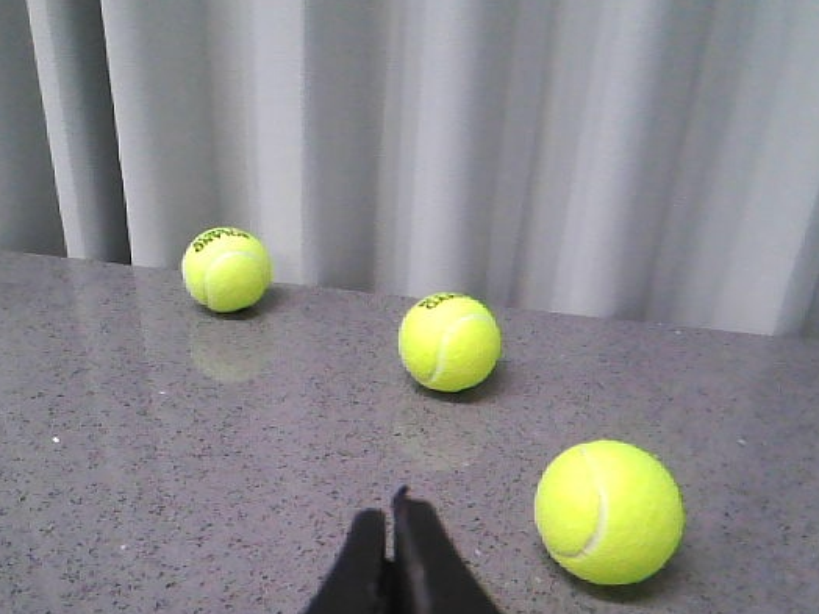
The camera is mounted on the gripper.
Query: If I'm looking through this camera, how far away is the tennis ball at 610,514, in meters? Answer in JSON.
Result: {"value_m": 0.343}
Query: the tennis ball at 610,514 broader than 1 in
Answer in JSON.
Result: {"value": true}
